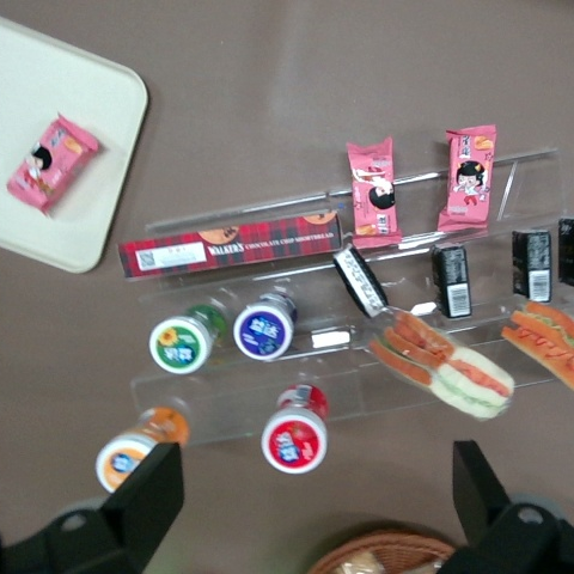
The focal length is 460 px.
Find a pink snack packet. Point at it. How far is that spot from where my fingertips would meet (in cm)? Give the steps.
Where the fingertips would meet: pixel (322, 446), depth ≈ 15.5 cm
Pink snack packet: pixel (65, 148), depth ≈ 54.5 cm
Ahead = object depth − fingertip depth = 54.5 − 15.5 = 39.0 cm
Right of the fingertips ≈ -33.2 cm
Down from the fingertips ≈ -21.9 cm
Straight-line distance = √(ahead² + right² + down²) = √(39.0² + (-33.2)² + (-21.9)²) = 55.7 cm
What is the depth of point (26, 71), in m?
0.563
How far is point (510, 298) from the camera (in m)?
0.600
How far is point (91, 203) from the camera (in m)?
0.586
